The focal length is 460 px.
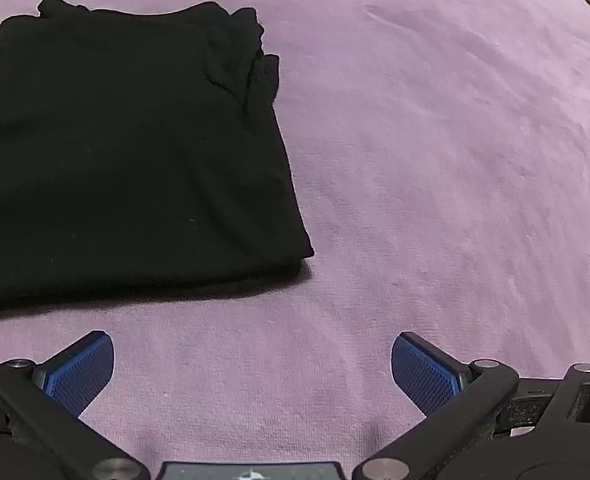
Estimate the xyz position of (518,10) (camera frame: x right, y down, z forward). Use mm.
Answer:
(233, -229, 383)

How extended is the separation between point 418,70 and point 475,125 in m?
0.07

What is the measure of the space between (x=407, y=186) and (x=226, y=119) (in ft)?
0.36

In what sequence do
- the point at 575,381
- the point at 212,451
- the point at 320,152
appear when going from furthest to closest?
the point at 320,152, the point at 212,451, the point at 575,381

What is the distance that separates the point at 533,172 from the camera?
0.878ft

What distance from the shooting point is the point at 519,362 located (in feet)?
0.67

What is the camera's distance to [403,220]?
0.25 m

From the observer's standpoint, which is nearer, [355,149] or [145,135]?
[145,135]

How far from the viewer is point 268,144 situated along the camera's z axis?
238 millimetres

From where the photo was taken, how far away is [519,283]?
0.23 meters

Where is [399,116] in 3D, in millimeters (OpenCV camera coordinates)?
(71, -82, 292)

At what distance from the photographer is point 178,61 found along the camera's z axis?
0.947 feet

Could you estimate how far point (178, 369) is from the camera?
0.20m

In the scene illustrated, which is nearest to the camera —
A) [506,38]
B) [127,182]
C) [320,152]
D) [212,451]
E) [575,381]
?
[575,381]

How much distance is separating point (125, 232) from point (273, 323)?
0.09 metres

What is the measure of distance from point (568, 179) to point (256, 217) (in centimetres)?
21.1

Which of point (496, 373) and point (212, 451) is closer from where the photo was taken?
point (496, 373)

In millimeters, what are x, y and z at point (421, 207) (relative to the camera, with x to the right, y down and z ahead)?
(72, -18, 252)

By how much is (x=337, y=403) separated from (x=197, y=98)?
0.18 m

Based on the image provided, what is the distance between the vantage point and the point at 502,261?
0.23 m

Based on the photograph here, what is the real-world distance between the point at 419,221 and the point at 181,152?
13.4cm

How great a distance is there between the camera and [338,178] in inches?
10.30

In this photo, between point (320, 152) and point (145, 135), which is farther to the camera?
point (320, 152)
